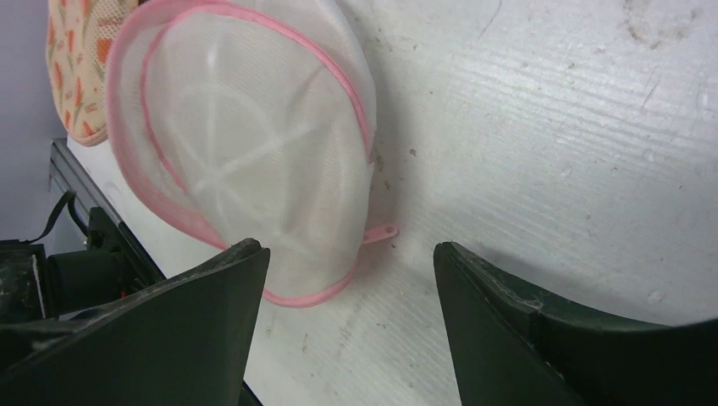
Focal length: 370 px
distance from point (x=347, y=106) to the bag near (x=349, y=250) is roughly 7 centimeters
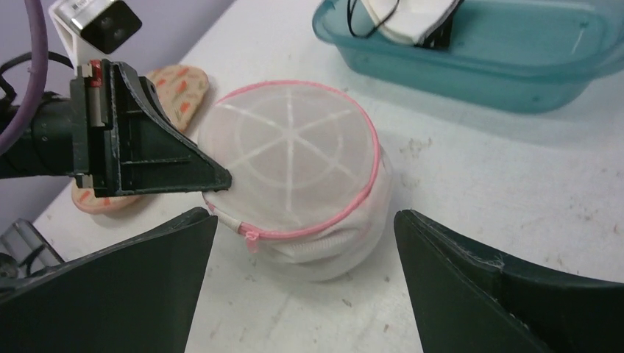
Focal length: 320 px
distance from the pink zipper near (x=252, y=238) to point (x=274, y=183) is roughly 5 centimeters
